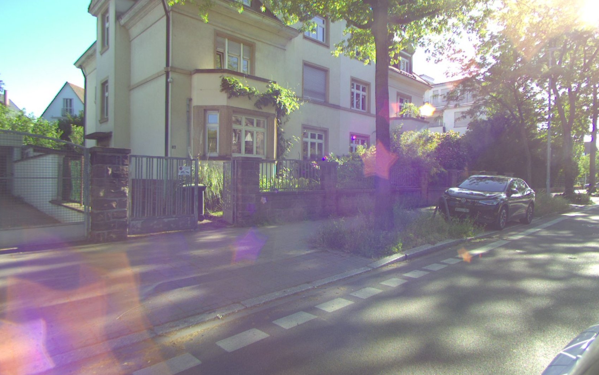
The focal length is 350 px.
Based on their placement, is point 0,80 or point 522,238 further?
point 0,80

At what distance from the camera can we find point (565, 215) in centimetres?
1484

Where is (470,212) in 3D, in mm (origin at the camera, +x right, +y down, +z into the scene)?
(4408, 617, 9290)

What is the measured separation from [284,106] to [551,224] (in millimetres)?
10620

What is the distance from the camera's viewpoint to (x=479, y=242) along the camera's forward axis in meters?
8.61

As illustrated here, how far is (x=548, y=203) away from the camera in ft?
51.6

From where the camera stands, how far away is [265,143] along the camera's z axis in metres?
14.8

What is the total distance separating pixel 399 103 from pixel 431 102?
20126 millimetres

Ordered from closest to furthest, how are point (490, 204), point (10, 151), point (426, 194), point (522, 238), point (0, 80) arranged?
point (522, 238) < point (490, 204) < point (426, 194) < point (10, 151) < point (0, 80)

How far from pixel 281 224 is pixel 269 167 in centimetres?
564

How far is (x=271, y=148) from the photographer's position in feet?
48.4

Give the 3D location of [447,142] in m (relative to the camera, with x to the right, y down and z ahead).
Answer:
(9.95, -2.94, 24.04)

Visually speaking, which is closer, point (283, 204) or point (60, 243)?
point (60, 243)

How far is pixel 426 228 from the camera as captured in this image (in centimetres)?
864

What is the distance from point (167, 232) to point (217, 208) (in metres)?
3.88

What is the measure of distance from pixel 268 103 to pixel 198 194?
5.72 metres

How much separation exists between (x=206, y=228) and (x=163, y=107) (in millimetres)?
6841

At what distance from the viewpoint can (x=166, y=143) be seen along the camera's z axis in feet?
42.6

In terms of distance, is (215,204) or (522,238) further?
(215,204)

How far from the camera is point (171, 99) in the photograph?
12883mm

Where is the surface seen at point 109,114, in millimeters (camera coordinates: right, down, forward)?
(-8737, -3242, 15833)

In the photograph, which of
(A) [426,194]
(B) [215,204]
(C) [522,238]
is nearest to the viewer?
(C) [522,238]

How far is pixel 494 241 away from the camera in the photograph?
8.71 meters
